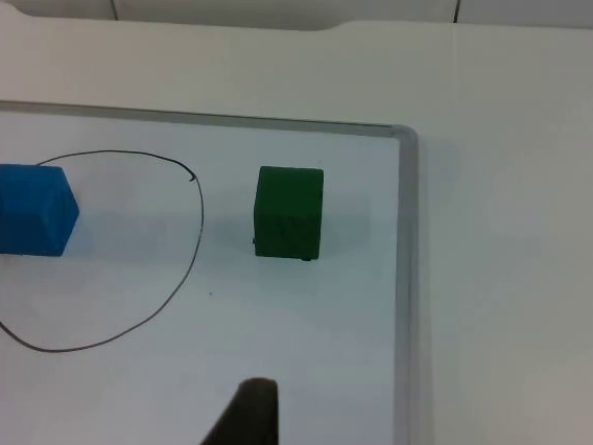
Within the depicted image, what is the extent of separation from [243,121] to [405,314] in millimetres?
259

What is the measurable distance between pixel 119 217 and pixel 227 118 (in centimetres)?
15.2

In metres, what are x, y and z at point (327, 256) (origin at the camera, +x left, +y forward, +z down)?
(-0.024, 0.487, 0.026)

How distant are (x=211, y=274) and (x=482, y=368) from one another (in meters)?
0.20

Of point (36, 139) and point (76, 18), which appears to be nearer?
point (36, 139)

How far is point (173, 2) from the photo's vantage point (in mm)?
762

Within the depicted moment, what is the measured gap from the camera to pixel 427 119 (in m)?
0.61

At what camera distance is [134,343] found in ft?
1.43

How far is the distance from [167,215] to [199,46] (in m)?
0.26

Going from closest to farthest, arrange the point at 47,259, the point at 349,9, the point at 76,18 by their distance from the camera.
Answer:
the point at 47,259
the point at 349,9
the point at 76,18

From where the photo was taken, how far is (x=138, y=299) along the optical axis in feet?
1.51

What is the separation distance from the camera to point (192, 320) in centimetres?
44.7

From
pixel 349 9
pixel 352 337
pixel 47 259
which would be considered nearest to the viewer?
pixel 352 337

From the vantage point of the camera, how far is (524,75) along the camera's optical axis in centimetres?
65.9

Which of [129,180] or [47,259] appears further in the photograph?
[129,180]

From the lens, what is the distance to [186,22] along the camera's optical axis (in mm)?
779

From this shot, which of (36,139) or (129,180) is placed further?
(36,139)

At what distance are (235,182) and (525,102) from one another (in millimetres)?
298

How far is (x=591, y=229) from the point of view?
50.8 centimetres

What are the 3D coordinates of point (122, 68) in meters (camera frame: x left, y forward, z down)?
(0.180, 0.674, -0.159)

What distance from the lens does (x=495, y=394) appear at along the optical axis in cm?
40.6

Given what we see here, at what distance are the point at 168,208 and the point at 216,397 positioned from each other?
7.15 inches

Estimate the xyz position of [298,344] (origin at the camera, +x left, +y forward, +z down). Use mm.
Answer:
(-1, 432, 83)
